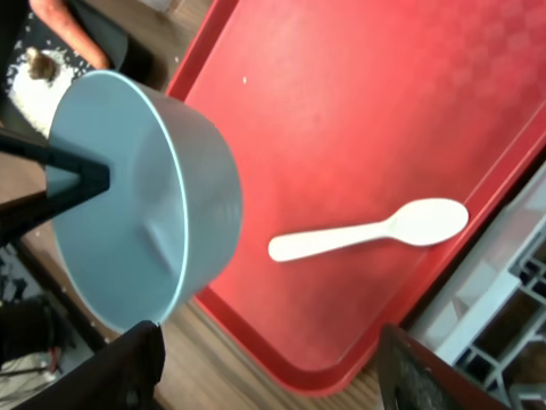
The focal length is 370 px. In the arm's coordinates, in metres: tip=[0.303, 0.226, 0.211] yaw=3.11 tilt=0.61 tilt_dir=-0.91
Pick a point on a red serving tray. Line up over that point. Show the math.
Red serving tray: at (385, 103)
Where the gripper would land: (379, 257)
Gap right in the picture ≈ 0.004 m
Gap up in the picture ≈ 0.122 m
Picture right, in the arm's axes = (cos(yaw), sin(yaw)) = (cos(3.11), sin(3.11)) = (-1.000, 0.032)
Picture up, in the arm's axes = (-sin(yaw), cos(yaw)) = (-0.032, -1.000)
Move = gap right × picture right + gap up × picture up = 0.004 × (-1.000, 0.032) + 0.122 × (-0.032, -1.000) = (-0.008, -0.122) m
Target = tip + move = (0.303, 0.226) + (-0.008, -0.122) = (0.295, 0.104) m
Distance to move = √((-0.008)² + (-0.122)²) = 0.122 m
Already lined up (within 0.02 m)? 0.122 ≥ 0.02, so no
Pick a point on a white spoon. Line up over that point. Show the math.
White spoon: at (430, 220)
Where the gripper would land: (379, 257)
Gap right in the picture ≈ 0.037 m
Gap up in the picture ≈ 0.029 m
Picture right, in the arm's axes = (cos(yaw), sin(yaw)) = (cos(3.11), sin(3.11)) = (-1.000, 0.032)
Picture up, in the arm's axes = (-sin(yaw), cos(yaw)) = (-0.032, -1.000)
Move = gap right × picture right + gap up × picture up = 0.037 × (-1.000, 0.032) + 0.029 × (-0.032, -1.000) = (-0.038, -0.028) m
Target = tip + move = (0.303, 0.226) + (-0.038, -0.028) = (0.265, 0.198) m
Distance to move = √((-0.038)² + (-0.028)²) = 0.047 m
Already lined up (within 0.02 m)? 0.047 ≥ 0.02, so no
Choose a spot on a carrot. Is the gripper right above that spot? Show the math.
Carrot: at (89, 47)
Where the gripper would land: (379, 257)
Gap right in the picture ≈ -0.317 m
Gap up in the picture ≈ 0.222 m
Picture right, in the arm's axes = (cos(yaw), sin(yaw)) = (cos(3.11), sin(3.11)) = (-1.000, 0.032)
Picture up, in the arm's axes = (-sin(yaw), cos(yaw)) = (-0.032, -1.000)
Move = gap right × picture right + gap up × picture up = -0.317 × (-1.000, 0.032) + 0.222 × (-0.032, -1.000) = (0.310, -0.232) m
Target = tip + move = (0.303, 0.226) + (0.310, -0.232) = (0.613, -0.006) m
Distance to move = √(0.310² + (-0.232)²) = 0.387 m
Lined up (within 0.02 m)? 0.387 ≥ 0.02, so no
